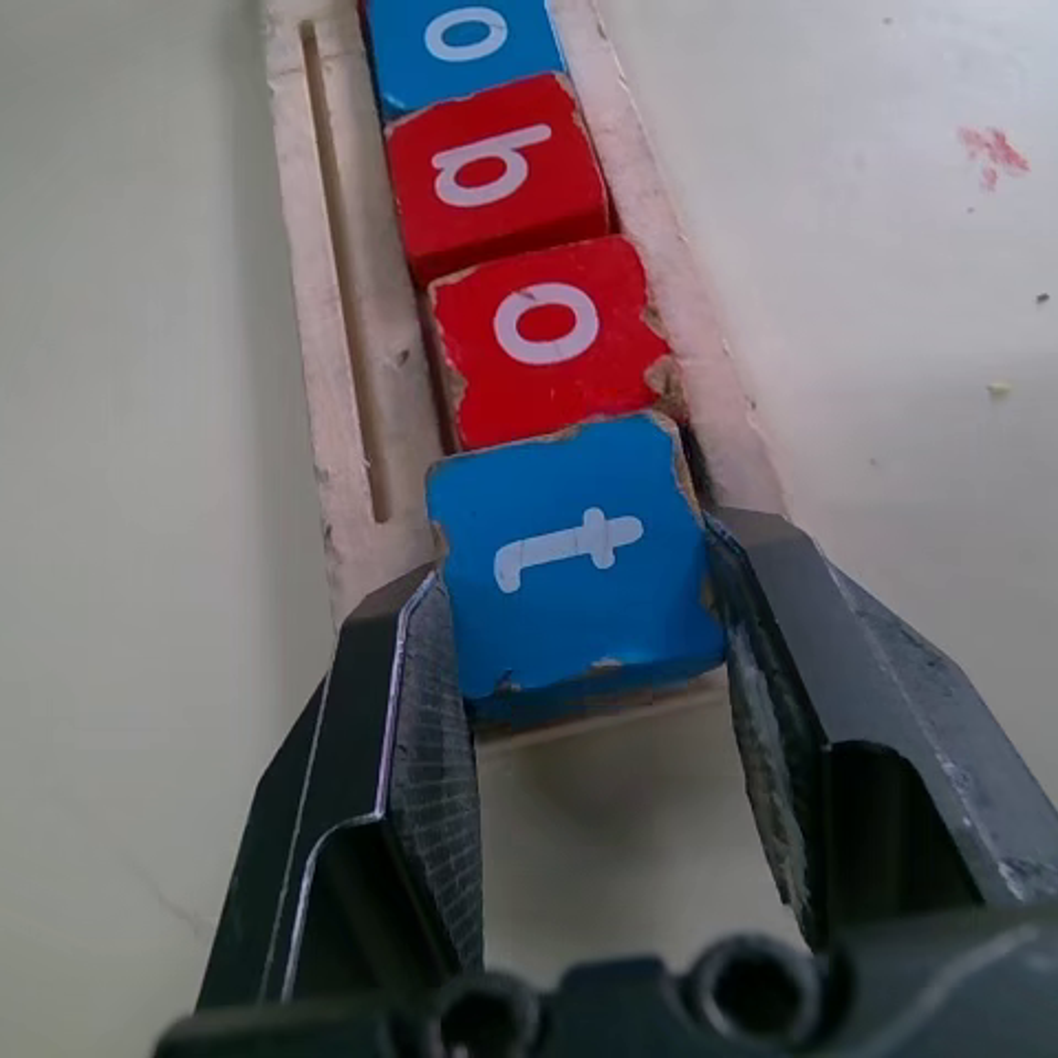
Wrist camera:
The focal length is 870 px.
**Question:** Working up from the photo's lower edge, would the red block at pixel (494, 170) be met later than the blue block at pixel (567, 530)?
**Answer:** Yes.

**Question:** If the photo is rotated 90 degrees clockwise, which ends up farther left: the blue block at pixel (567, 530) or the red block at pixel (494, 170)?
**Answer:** The blue block.

